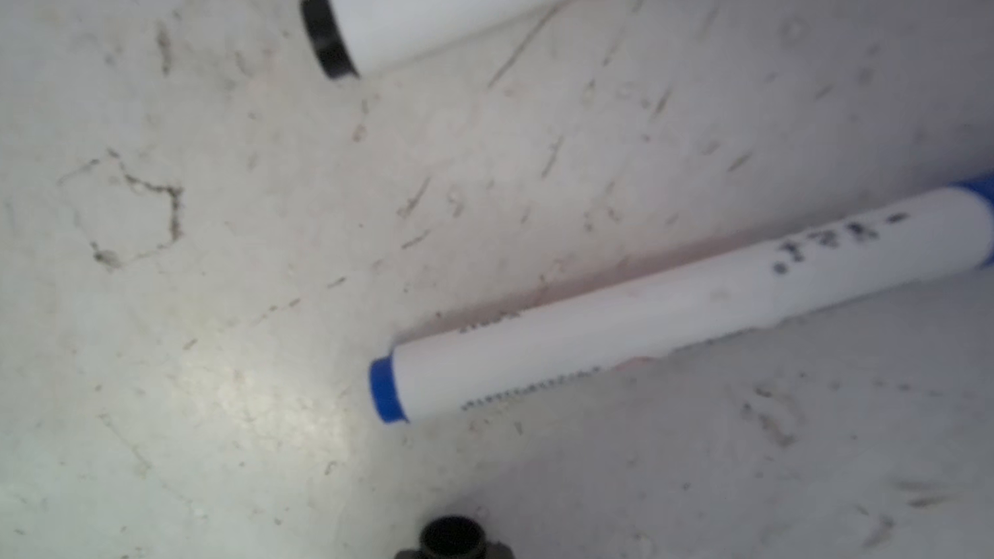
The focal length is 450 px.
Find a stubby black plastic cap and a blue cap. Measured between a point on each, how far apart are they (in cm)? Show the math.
Stubby black plastic cap: at (318, 11), depth ~ 6.7 cm
Blue cap: at (384, 366), depth ~ 8.1 cm
Difference across the image ~ 5.2 cm
Depth difference = 8.1 - 6.7 = 1.4 cm
Straight-line distance = sqrt(difference across the image**2 + depth difference**2) = sqrt(5.2**2 + 1.4**2) = 5.4 cm
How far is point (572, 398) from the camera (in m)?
0.092
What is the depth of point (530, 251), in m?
0.085
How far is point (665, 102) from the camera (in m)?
0.078
